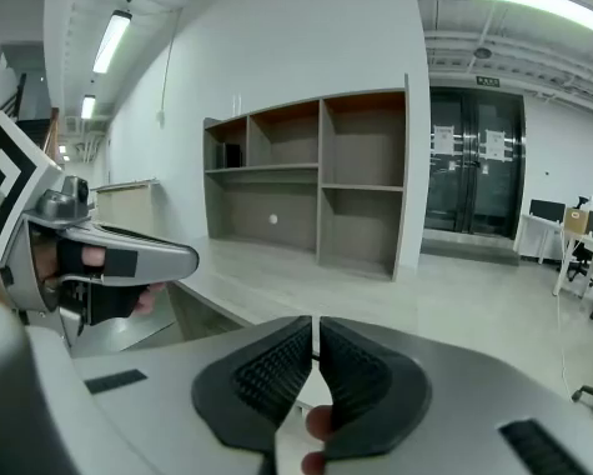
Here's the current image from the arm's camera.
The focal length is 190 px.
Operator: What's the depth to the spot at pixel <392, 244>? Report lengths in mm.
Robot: around 595 mm
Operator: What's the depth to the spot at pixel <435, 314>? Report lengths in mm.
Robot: around 1239 mm
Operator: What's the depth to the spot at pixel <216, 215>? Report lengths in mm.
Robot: around 934 mm
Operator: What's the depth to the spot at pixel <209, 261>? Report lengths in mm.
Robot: around 664 mm
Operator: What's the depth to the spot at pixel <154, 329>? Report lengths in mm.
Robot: around 842 mm
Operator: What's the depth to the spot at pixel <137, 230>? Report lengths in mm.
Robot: around 1188 mm
